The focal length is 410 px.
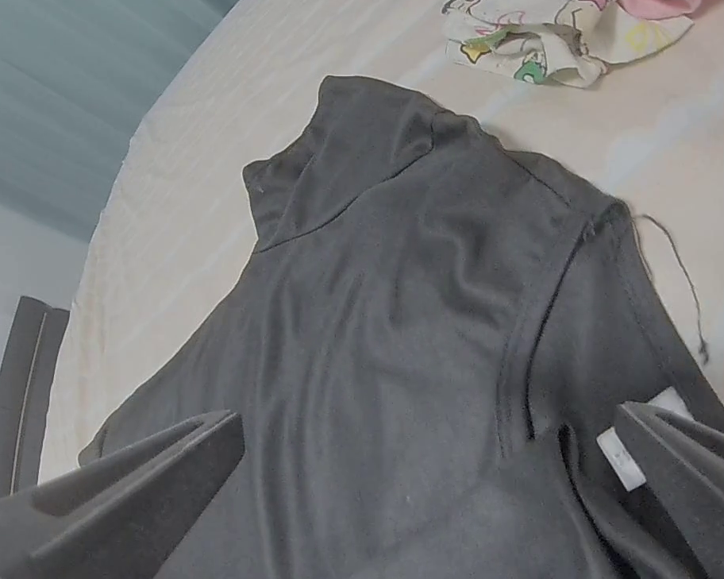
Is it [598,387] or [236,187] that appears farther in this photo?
[236,187]

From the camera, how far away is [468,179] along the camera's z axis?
6.63 inches

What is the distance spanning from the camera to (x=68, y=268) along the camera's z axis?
2.143 meters

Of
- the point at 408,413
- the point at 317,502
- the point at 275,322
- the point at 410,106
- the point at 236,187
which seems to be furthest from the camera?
the point at 236,187

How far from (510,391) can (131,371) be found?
47.9 cm

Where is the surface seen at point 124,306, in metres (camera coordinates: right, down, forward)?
(-0.362, 0.035, 0.596)

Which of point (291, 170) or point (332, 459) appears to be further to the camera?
point (291, 170)

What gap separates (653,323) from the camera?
12.1 cm

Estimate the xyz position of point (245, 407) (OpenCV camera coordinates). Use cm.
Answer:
(-7.7, 7.9, 27.1)

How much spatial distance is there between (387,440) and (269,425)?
9.0 centimetres

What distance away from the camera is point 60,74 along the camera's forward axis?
1.390 metres

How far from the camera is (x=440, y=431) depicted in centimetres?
17.1

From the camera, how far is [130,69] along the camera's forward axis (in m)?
1.426

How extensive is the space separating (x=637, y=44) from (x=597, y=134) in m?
0.048

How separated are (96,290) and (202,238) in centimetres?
55.0

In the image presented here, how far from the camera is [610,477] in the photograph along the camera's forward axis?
11.9 centimetres

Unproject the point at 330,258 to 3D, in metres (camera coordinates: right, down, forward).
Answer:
(-0.019, -0.018, 0.248)

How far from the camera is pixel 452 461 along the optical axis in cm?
16.3

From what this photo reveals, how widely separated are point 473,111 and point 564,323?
133mm

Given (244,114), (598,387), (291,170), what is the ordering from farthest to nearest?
1. (244,114)
2. (291,170)
3. (598,387)

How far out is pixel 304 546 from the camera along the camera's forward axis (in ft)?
0.674

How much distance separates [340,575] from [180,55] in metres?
1.737
